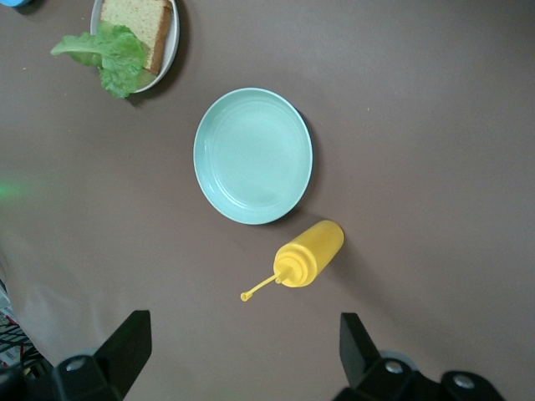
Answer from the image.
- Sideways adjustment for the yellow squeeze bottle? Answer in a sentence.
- The arm's lateral step to align the jaws with the yellow squeeze bottle is 4.7 cm to the right.
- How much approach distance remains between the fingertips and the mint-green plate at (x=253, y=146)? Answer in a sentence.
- The approach-axis offset between the TCP and the mint-green plate is 34.1 cm.
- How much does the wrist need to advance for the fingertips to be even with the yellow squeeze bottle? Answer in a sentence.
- The yellow squeeze bottle lies ahead of the gripper tips, along the gripper axis, by 16.7 cm.
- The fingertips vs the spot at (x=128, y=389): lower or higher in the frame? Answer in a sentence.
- In the frame, the fingertips appear higher than the spot at (x=128, y=389).
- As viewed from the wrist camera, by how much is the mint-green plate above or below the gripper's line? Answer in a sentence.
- The vertical component of the mint-green plate's offset from the gripper axis, in the wrist image, is 10.5 cm up.
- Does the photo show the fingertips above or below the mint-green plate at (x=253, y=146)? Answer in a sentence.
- The fingertips appear below the mint-green plate at (x=253, y=146) in the photo.
